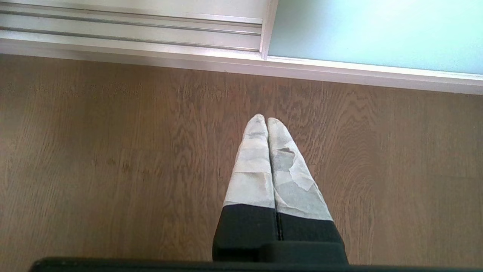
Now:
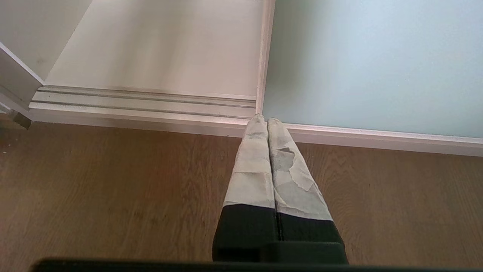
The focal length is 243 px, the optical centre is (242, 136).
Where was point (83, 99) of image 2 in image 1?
[32, 22]
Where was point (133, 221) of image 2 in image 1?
[122, 172]
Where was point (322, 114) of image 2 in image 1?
[349, 49]
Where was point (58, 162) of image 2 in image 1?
[24, 105]
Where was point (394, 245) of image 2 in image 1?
[405, 198]
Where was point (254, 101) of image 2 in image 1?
[259, 27]
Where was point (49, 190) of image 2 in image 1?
[21, 139]
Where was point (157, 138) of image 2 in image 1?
[138, 74]
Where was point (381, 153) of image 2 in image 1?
[410, 95]
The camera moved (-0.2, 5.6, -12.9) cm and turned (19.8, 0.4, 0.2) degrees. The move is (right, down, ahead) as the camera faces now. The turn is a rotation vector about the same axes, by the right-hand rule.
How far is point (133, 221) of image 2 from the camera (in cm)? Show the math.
In image 1: (122, 172)
Lens distortion: small
With the camera's turn undone = (122, 172) rotated by (-19.8, -0.4, -0.2) degrees = (105, 267)
Parallax in y = 267 - 221 = 46 px
Pixels from centre = 267 - 136 = 131 px
Depth = (focal length * move down - pixels from centre * move ahead) / parallax = (243 * 5.6 - 131 * (-12.9)) / 46 = (1360.8 - (-1689.9)) / 46 = 3050.7 / 46 = 66.3 cm
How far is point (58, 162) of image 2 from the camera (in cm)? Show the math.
In image 1: (24, 105)
Lens distortion: small
With the camera's turn undone = (24, 105) rotated by (-19.8, -0.4, -0.2) degrees = (17, 191)
Parallax in x = 17 - 58 = -41 px
Pixels from centre = 17 - 242 = -225 px
Depth = (focal length * move right - pixels from centre * move ahead) / parallax = (243 * (-0.2) - (-225) * (-12.9)) / (-41) = (-48.6 - 2902.5) / (-41) = -2951.1 / (-41) = 72.0 cm
